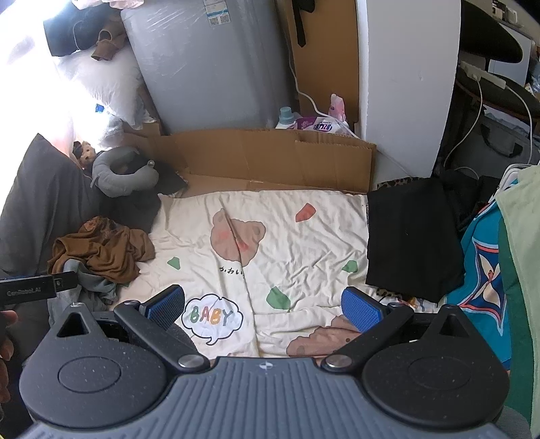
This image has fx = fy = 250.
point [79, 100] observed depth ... 713 mm
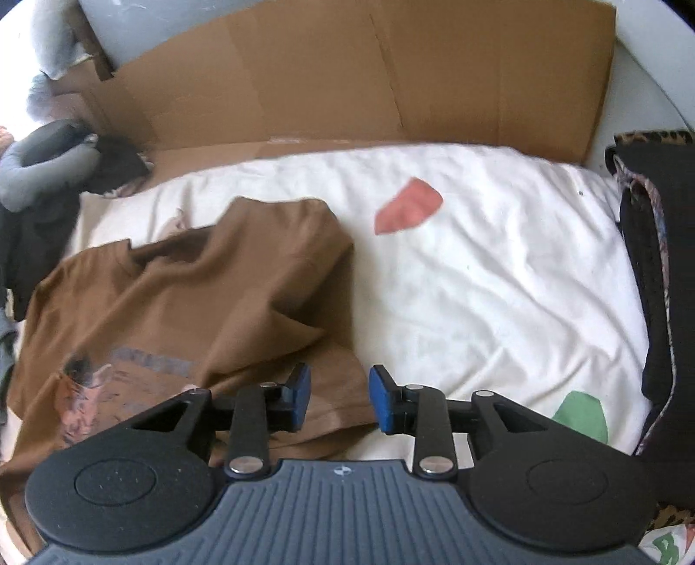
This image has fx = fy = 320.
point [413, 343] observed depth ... 233 mm
